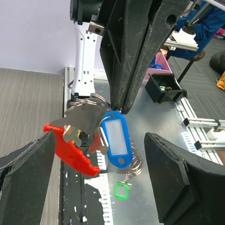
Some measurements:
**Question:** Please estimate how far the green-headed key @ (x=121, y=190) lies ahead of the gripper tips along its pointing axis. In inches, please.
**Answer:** 3.3 inches.

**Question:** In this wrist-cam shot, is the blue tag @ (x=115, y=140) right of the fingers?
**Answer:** Yep.

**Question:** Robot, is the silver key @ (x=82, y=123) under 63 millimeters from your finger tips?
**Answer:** Yep.

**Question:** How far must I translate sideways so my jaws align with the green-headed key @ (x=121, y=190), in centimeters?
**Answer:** Right 5.1 centimeters.

